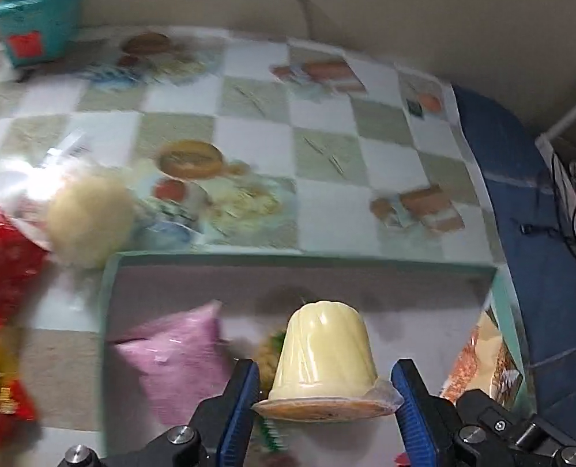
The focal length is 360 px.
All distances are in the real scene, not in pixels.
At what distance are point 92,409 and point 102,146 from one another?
19.5 cm

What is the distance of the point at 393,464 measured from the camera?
0.636 ft

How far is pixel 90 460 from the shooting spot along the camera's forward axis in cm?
6.2

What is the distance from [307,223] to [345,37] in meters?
0.273

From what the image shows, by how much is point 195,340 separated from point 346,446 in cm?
11.9

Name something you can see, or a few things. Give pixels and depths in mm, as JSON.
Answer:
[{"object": "pink pouch", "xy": [177, 360], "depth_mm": 162}, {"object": "tray", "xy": [116, 297], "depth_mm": 188}, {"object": "pale jelly cup", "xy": [324, 357], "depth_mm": 98}, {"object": "checkered cloth", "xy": [266, 113], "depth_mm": 312}]

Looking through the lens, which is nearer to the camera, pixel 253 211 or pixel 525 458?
pixel 525 458

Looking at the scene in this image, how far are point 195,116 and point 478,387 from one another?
29.5 cm

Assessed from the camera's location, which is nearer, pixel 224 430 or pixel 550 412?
pixel 224 430

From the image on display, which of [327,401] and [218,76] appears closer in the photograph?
[327,401]

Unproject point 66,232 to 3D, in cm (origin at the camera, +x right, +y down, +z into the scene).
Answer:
(-13.1, -0.5, 18.0)

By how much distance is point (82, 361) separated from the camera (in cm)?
18.1

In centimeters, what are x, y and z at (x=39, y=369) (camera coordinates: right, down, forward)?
(-15.9, 7.8, 17.0)

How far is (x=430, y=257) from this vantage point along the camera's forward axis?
0.941 ft

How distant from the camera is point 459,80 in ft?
1.462

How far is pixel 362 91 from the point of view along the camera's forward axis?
1.195 ft

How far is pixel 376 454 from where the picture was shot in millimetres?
195

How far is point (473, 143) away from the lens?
389 millimetres
